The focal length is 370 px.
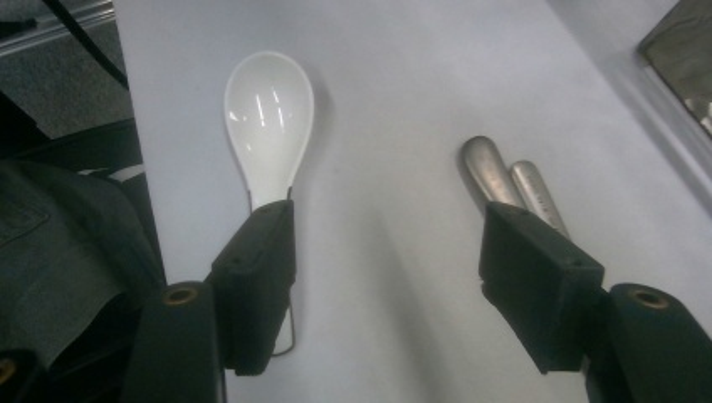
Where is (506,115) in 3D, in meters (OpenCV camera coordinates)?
(0.076, -0.044, 0.184)

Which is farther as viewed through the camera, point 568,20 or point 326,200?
point 568,20

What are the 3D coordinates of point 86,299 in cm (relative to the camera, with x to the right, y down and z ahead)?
(-13.1, 4.8, 17.6)

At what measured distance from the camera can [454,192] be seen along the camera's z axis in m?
0.171

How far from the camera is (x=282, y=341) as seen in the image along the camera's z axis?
147 millimetres

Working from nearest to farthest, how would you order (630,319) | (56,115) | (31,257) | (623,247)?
(630,319) → (623,247) → (31,257) → (56,115)

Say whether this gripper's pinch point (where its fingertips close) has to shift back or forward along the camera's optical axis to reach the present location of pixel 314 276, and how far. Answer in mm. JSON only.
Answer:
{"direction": "forward", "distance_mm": 48}

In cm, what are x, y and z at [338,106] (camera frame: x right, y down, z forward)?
(-0.9, -4.9, 18.8)

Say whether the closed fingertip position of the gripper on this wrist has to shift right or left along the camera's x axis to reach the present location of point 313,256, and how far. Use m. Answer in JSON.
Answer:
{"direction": "left", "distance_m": 0.028}

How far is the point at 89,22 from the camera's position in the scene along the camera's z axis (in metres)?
0.988

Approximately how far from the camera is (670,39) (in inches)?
6.88

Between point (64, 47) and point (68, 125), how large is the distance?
0.238 metres

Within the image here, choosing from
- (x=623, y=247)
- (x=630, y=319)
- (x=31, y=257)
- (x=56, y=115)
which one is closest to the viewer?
(x=630, y=319)

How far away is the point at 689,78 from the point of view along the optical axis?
0.172 metres

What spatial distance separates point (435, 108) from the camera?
0.611 feet

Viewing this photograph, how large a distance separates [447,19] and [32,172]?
286 millimetres

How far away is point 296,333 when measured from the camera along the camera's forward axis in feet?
0.500

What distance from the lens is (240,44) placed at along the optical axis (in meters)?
0.202

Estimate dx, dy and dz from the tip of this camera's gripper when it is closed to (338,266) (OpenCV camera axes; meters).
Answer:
(-0.016, 0.022, 0.049)

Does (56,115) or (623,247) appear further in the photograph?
(56,115)

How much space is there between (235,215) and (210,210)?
1.3 centimetres

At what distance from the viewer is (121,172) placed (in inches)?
11.50

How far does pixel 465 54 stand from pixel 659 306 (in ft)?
0.542

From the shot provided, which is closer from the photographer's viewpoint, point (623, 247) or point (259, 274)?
point (259, 274)

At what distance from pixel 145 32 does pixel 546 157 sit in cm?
22.8

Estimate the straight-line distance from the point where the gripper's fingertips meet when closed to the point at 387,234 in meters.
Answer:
0.054

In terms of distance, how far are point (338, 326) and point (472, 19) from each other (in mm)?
179
